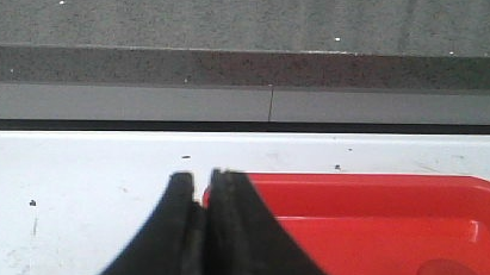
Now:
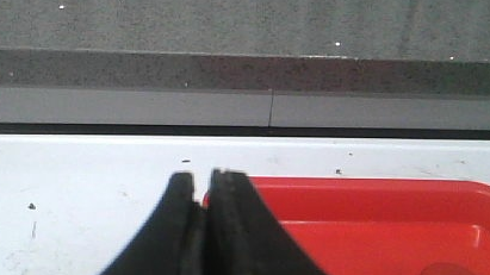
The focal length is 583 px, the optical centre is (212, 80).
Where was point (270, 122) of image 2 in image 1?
[269, 117]
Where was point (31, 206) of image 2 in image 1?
[32, 203]
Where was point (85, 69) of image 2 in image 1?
[85, 66]
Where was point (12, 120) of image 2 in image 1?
[12, 117]
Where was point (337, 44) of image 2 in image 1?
[337, 39]
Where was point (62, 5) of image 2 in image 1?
[62, 0]
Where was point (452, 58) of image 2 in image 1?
[451, 53]
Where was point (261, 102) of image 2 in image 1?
[261, 98]
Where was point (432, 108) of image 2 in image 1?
[431, 104]
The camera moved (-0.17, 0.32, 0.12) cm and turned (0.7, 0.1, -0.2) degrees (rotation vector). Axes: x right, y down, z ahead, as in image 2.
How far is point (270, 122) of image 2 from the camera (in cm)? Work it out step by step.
Same point in image 1: (269, 117)
Lens distortion: small
Corrected for the turn = (269, 117) rotated by (-0.7, -0.1, 0.2) degrees = (268, 124)
Disparity in x = 268 − 270 = -2 px, too small to triangulate
Depth by eye ≈ 60.9 cm
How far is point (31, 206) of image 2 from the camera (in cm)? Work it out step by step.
Same point in image 1: (32, 203)
Lens distortion: small
Corrected for the turn = (32, 203) rotated by (-0.7, -0.1, 0.2) degrees = (30, 210)
Disparity in y = 210 − 206 = 4 px, too small to triangulate
Depth by eye ≈ 49.6 cm
